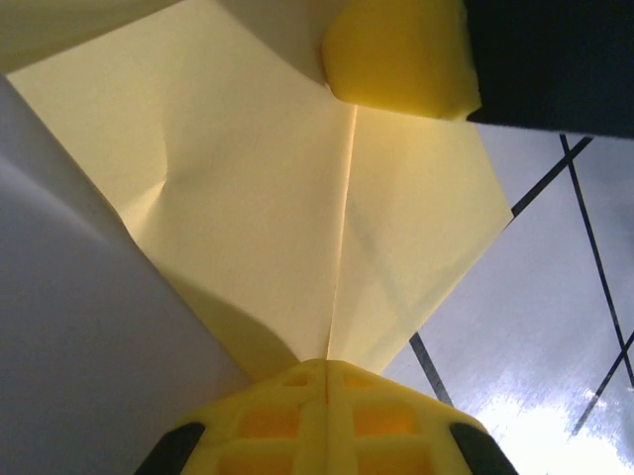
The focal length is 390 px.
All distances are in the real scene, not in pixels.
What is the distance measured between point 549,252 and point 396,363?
81 mm

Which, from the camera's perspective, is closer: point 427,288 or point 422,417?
point 422,417

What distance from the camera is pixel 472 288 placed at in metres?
0.124

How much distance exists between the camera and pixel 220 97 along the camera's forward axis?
0.081 m

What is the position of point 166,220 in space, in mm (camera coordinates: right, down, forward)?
(-29, -4, 77)

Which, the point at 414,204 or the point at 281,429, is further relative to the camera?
the point at 414,204

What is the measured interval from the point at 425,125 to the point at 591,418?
0.500 ft

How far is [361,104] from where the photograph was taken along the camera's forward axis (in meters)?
0.089

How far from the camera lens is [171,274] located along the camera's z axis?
77 millimetres

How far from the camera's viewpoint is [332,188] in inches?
3.78

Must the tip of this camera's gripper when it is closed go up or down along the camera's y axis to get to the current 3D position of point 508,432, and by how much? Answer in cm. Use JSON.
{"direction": "down", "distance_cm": 3.4}

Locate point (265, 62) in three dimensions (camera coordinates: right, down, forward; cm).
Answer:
(-1.1, -3.9, 8.6)

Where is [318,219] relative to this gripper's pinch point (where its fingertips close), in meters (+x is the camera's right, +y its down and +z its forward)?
(-0.001, -0.039, 0.001)

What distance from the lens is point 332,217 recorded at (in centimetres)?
9.6

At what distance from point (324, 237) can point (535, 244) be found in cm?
9.0

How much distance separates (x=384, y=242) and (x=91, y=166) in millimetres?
70

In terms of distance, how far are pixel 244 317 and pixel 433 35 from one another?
0.066 metres

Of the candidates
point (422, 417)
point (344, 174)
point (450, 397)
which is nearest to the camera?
point (422, 417)

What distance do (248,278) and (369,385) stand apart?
0.034 m

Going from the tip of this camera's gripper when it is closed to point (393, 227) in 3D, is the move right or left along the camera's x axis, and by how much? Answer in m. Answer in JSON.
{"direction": "right", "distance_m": 0.020}

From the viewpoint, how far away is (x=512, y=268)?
0.442 feet

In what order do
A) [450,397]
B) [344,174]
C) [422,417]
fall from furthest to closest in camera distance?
[450,397]
[344,174]
[422,417]

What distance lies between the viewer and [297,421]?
2.68 inches

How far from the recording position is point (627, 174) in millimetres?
177

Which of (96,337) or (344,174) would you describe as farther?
(344,174)

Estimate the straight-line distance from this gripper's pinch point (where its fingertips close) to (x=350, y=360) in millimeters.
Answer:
11

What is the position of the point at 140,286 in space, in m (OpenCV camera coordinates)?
(-0.033, 0.009, 0.075)
